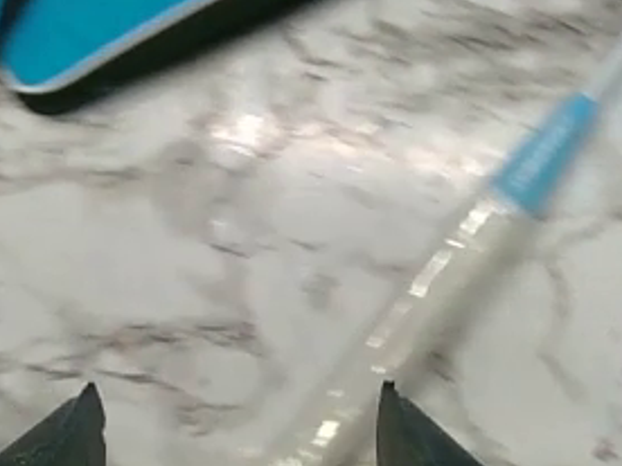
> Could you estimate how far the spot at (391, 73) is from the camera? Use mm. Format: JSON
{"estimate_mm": 373}
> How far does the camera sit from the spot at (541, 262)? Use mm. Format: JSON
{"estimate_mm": 343}
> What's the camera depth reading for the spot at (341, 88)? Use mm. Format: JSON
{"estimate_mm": 381}
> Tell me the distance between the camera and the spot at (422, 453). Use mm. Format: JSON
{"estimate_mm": 114}
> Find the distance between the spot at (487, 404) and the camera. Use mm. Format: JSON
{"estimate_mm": 346}
